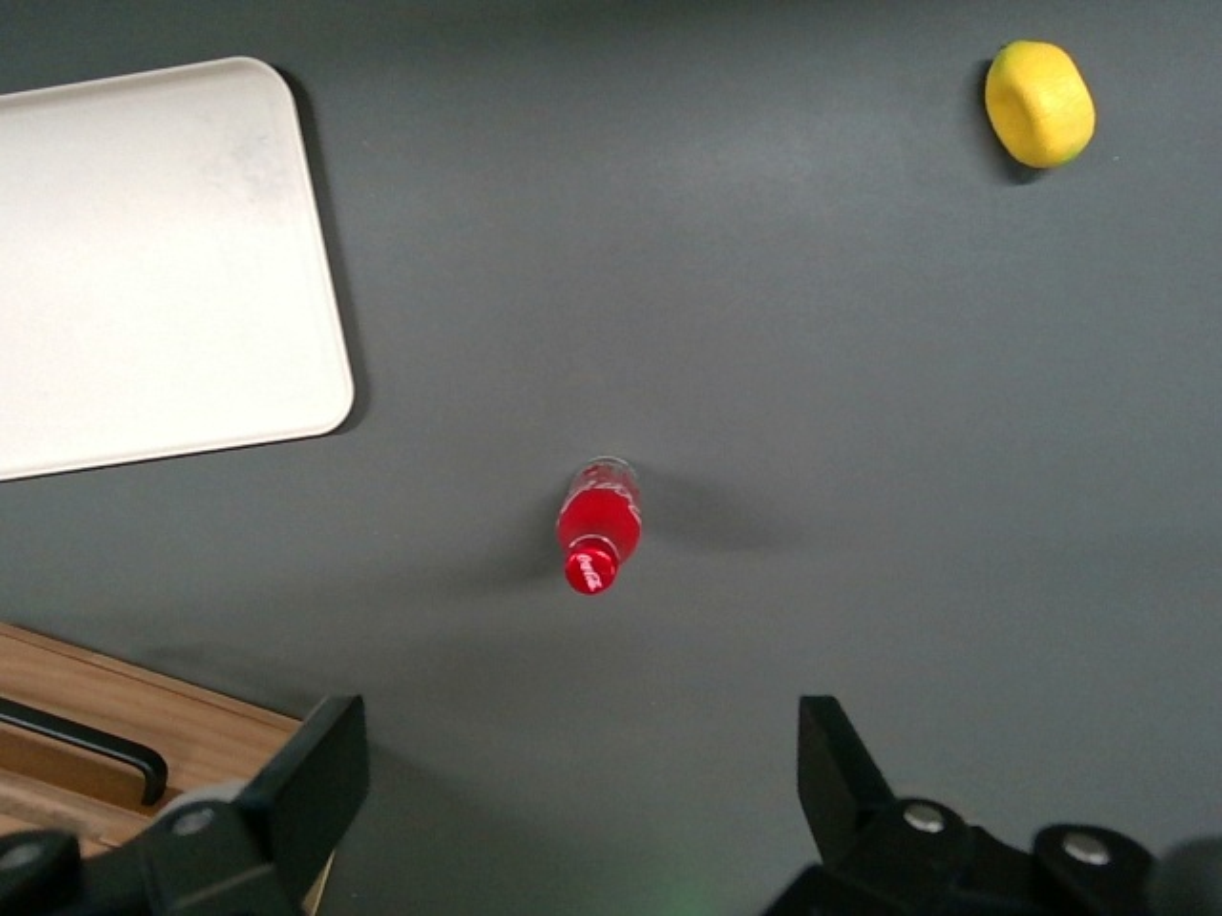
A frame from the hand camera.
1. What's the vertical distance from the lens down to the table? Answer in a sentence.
The camera is at 566 millimetres.
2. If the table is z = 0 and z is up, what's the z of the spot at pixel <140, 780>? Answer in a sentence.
It's 117 millimetres up.
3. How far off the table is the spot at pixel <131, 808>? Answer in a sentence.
It's 141 millimetres up.
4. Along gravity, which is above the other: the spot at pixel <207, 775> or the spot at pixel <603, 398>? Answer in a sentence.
It's the spot at pixel <207, 775>.
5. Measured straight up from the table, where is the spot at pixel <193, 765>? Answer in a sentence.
Its height is 86 millimetres.
